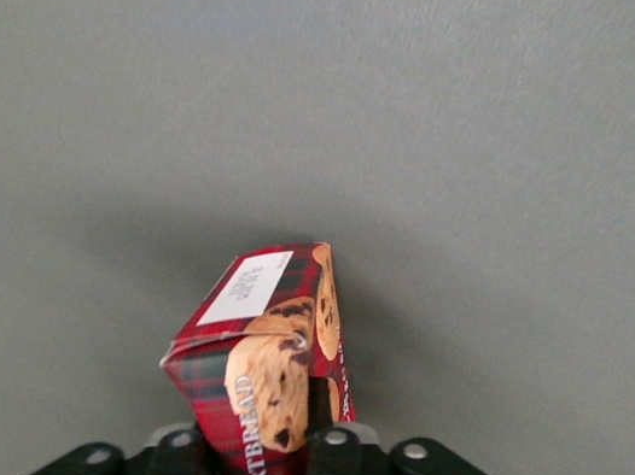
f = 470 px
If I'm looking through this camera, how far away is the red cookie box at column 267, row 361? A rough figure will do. Approximately 4 in
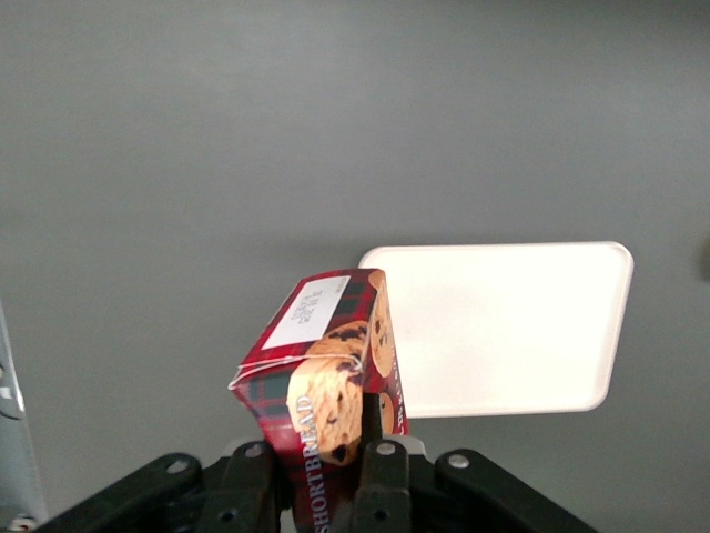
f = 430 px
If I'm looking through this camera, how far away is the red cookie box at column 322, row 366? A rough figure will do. Approximately 5 in
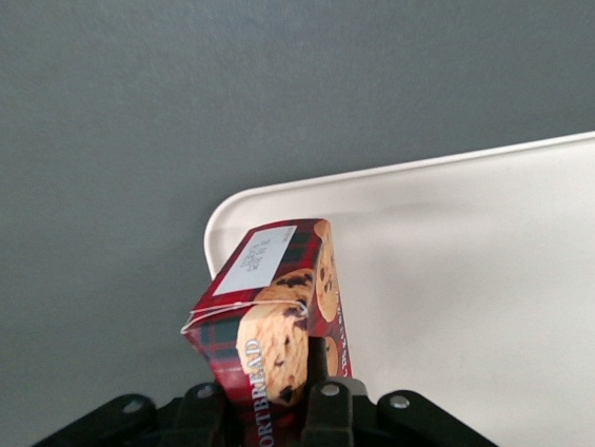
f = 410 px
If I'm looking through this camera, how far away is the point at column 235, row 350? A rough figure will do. Approximately 5 in
